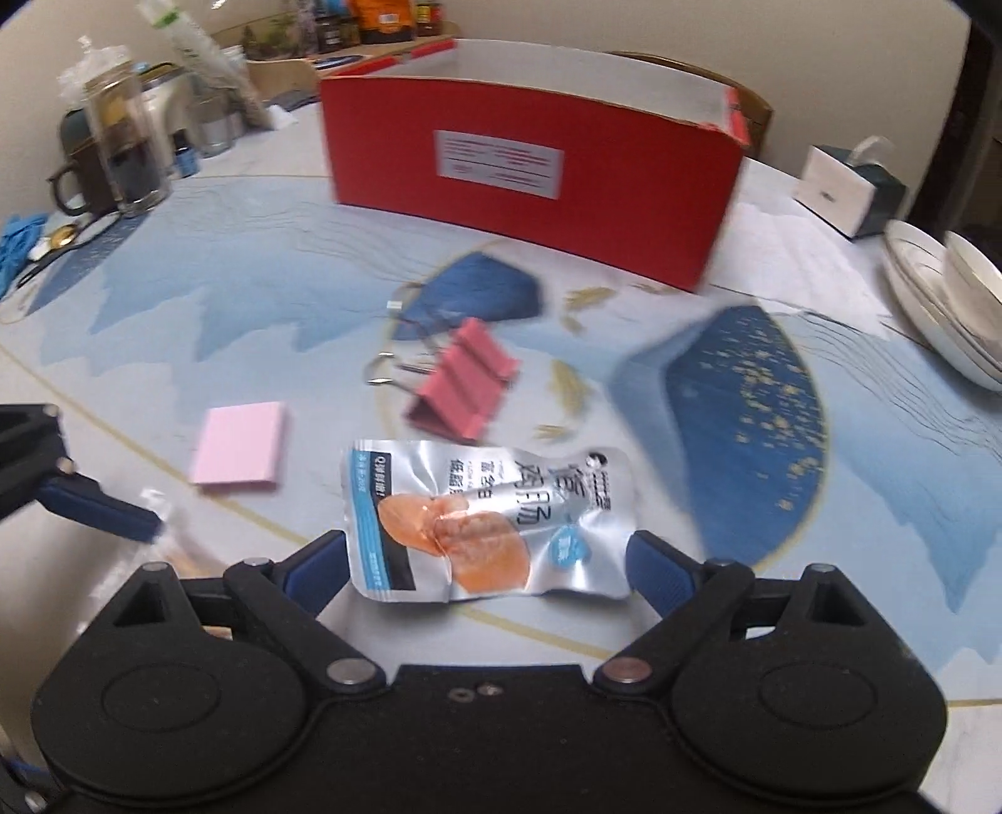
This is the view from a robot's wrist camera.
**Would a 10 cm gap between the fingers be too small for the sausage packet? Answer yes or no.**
No

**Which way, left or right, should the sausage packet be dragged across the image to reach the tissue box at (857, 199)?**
right

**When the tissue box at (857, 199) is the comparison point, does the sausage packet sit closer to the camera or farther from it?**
closer

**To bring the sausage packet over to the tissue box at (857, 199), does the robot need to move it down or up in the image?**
up

